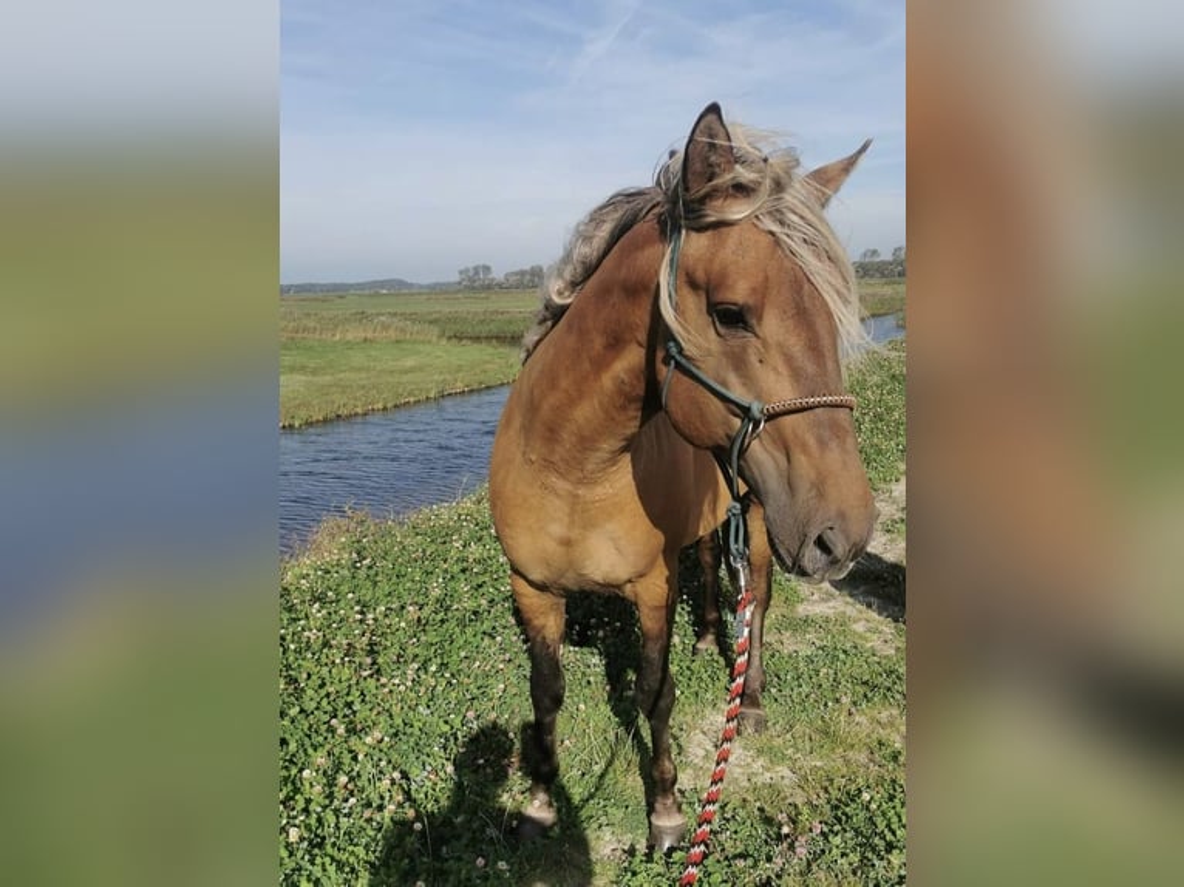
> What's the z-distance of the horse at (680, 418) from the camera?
About 2.0 m from the camera.
